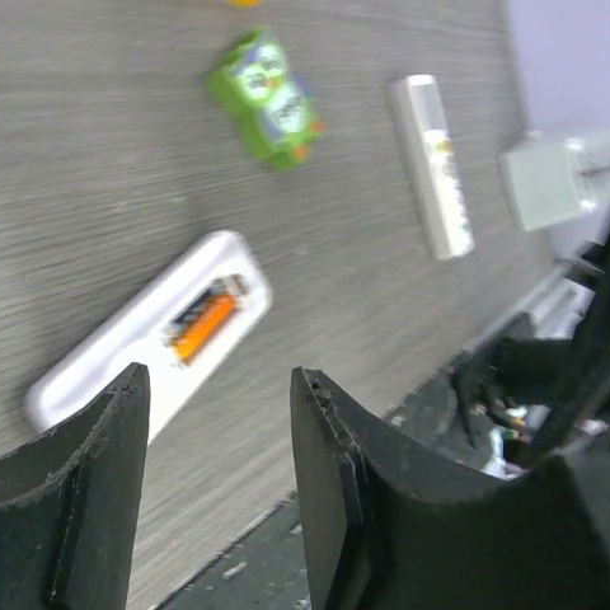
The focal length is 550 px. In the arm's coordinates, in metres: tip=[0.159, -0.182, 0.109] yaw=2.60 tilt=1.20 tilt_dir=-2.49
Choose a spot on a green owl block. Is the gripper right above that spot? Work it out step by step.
Green owl block: pixel (263, 94)
Where the gripper would land: (76, 382)
Gap right in the picture ≈ 0.097 m
Gap up in the picture ≈ 0.157 m
Picture right, in the arm's axes = (cos(yaw), sin(yaw)) = (cos(2.60), sin(2.60)) = (-0.857, 0.516)
Picture up, in the arm's axes = (-sin(yaw), cos(yaw)) = (-0.516, -0.857)
Move = gap right × picture right + gap up × picture up = 0.097 × (-0.857, 0.516) + 0.157 × (-0.516, -0.857) = (-0.164, -0.084) m
Target = tip + move = (0.159, -0.182) + (-0.164, -0.084) = (-0.005, -0.266) m
Distance to move = √((-0.164)² + (-0.084)²) = 0.184 m
Lined up (within 0.02 m)? 0.184 ≥ 0.02, so no
